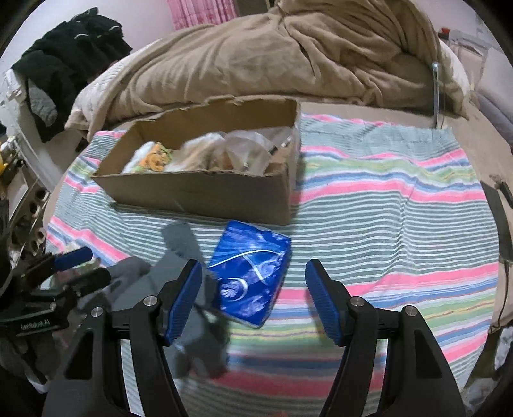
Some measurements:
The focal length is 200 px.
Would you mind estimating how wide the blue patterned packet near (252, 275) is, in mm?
60 millimetres

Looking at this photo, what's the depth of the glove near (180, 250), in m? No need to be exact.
0.17 metres

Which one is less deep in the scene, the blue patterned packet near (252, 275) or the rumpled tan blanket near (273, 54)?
The blue patterned packet

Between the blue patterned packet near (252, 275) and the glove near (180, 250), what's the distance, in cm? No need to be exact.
7 centimetres

